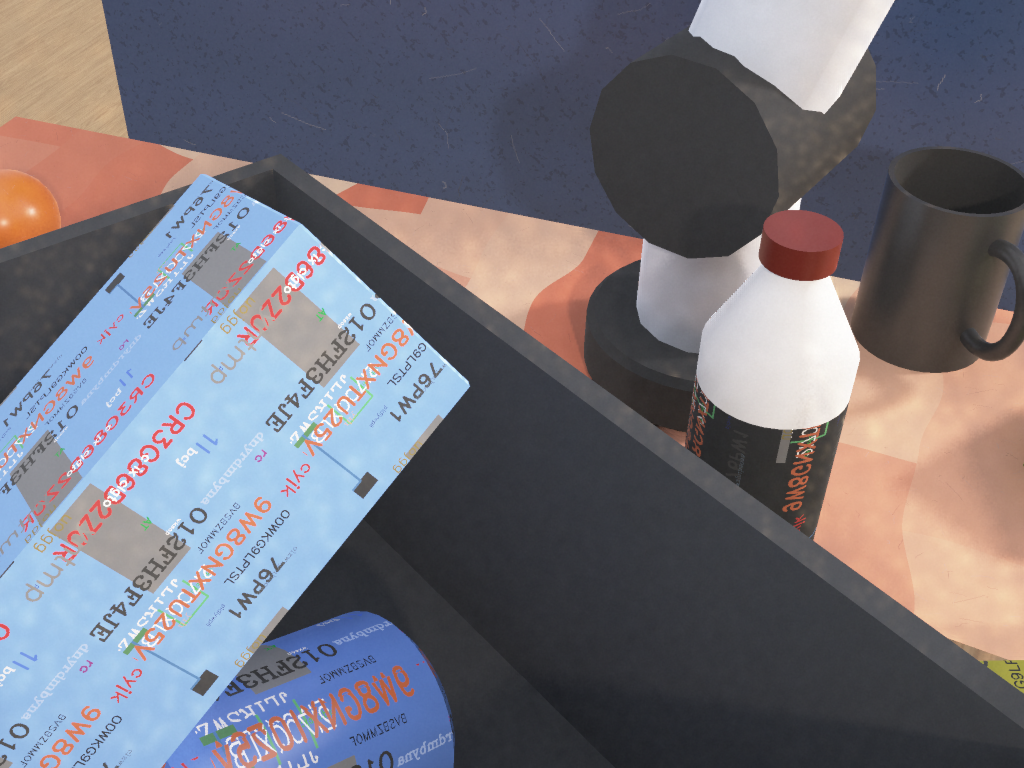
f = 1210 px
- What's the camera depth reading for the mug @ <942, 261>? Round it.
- around 64 cm
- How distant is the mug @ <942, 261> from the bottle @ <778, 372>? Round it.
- around 22 cm
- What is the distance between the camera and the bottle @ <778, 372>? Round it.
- around 47 cm
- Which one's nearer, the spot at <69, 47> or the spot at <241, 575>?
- the spot at <241, 575>
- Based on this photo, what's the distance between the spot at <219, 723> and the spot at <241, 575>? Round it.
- around 9 cm
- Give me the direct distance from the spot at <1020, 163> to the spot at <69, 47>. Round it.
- around 272 cm
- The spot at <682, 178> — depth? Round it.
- around 56 cm
